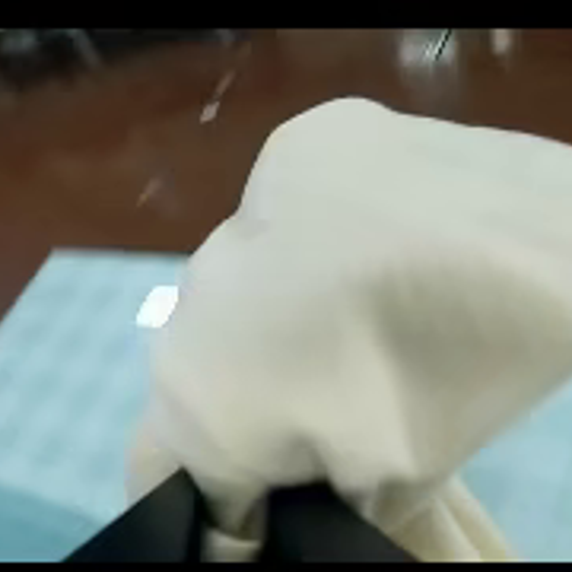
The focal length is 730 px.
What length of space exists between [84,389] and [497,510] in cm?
44.9

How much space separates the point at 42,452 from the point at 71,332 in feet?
0.55

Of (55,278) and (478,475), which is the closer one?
(478,475)

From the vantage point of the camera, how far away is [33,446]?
0.76 metres

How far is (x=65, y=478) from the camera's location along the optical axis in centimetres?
72.1

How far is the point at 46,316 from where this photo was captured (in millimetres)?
904

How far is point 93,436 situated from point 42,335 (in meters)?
0.20

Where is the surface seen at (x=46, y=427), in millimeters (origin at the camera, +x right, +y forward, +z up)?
(-263, 775, -155)

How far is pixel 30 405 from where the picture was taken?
0.81m

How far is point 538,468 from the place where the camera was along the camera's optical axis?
58.4cm

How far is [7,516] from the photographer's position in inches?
28.68

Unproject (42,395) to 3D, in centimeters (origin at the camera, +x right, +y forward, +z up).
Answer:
(-27.8, 80.9, -12.5)

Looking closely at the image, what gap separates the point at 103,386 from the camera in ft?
2.57

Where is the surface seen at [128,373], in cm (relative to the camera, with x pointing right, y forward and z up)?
(-17.2, 78.3, -9.5)

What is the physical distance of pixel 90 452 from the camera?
0.73m

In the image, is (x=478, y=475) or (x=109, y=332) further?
(x=109, y=332)

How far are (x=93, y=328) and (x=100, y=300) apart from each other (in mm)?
46

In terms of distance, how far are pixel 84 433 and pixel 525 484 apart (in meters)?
0.43

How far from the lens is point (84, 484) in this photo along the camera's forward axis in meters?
0.71

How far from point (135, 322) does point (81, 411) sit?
123mm
